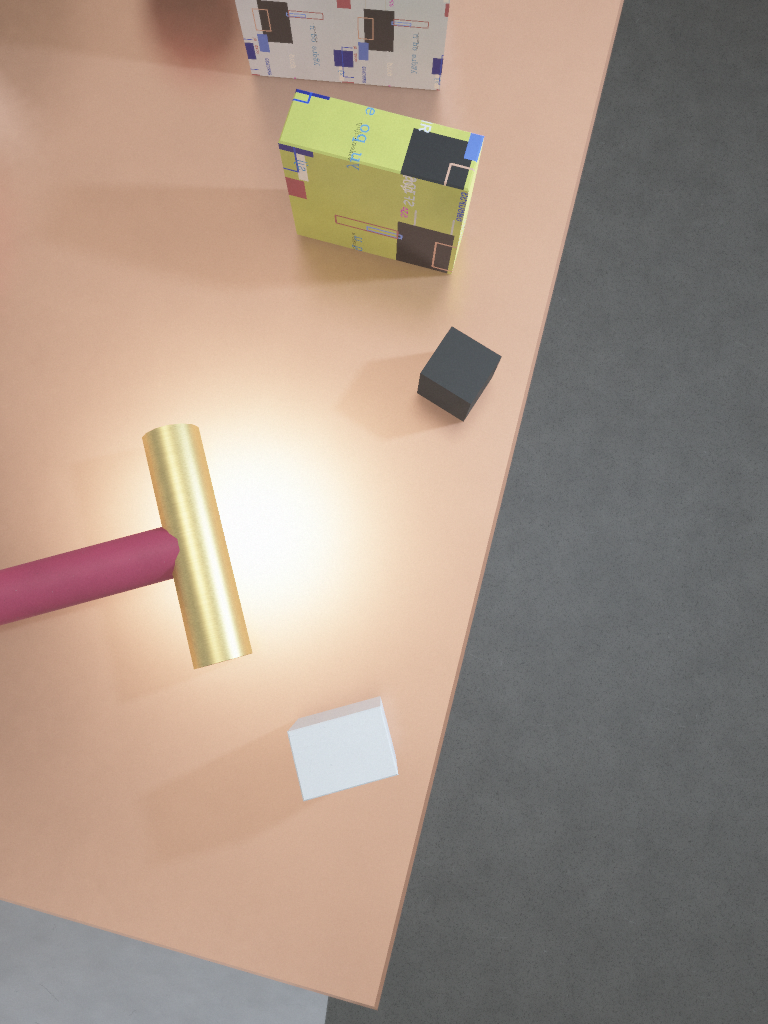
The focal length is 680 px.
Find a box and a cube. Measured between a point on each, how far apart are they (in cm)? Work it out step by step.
Box: pixel (378, 179), depth ≈ 29.3 cm
Cube: pixel (457, 373), depth ≈ 31.5 cm
Offset in the image plane ≈ 8.7 cm
Depth offset = 31.5 - 29.3 = 2.2 cm
Total distance = √(offset in the image plane² + depth offset²) = √(8.7² + 2.2²) = 9.0 cm
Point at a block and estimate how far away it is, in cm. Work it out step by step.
Position in the image: (342, 748)
Edge pixels: (294, 761), (390, 735)
Span in pixels = √((390 - 294)² + (761 - 735)²) = 99 px
Physical span ≈ 4.0 cm
Distance from the camera = focal length × physical span / span in pixels = 680 × 4.0 / 99 = 27.5 cm
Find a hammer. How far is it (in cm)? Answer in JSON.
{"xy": [151, 557], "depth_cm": 30.2}
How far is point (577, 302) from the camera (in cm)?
130.4
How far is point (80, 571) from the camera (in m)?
0.301
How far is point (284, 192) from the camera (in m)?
0.360
